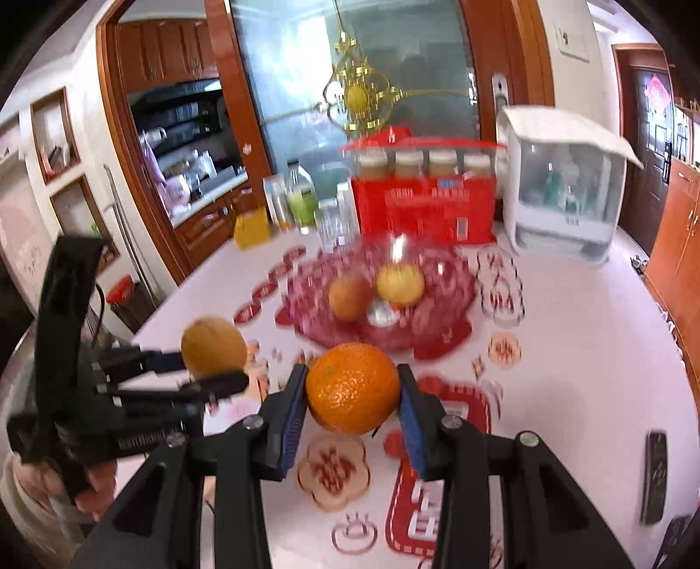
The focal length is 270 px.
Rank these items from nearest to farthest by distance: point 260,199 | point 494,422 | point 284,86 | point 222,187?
point 494,422 → point 284,86 → point 260,199 → point 222,187

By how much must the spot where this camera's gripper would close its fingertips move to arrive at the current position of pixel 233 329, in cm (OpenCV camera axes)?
(-8.8, -1.6, 5.5)

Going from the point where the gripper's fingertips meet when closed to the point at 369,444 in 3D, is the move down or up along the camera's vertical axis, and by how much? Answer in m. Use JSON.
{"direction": "down", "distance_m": 0.123}

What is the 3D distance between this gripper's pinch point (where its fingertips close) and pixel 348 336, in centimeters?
24.4

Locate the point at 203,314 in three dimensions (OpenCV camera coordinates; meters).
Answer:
(-0.316, 0.027, 0.509)

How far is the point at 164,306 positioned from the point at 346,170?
1.983ft

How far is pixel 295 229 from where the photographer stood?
0.734 metres

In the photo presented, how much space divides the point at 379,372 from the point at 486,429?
0.238 meters

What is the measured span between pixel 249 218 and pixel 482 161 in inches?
26.28

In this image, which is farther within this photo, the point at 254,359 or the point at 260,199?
the point at 260,199

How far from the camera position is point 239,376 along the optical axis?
17.2cm

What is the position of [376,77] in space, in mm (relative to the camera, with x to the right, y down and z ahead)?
(61, -541, 478)

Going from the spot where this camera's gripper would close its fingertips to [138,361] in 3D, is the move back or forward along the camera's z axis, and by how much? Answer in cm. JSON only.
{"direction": "forward", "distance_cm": 2.4}

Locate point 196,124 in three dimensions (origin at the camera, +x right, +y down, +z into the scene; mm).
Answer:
(-1314, -1503, 1622)

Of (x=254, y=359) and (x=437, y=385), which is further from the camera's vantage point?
(x=254, y=359)

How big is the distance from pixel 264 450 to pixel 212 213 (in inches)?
69.07

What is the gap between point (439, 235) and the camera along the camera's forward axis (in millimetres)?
518

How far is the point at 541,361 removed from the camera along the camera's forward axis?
29.2cm

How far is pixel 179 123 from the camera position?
1462mm

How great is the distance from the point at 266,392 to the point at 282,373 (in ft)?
0.121

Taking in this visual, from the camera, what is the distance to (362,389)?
0.094 metres

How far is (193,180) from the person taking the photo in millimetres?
1367

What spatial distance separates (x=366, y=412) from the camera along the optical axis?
9.3cm

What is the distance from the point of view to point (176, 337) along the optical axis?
0.464 m

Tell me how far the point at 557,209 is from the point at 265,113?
78.2 cm

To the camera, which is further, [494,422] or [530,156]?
[530,156]

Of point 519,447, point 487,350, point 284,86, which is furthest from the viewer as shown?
point 284,86
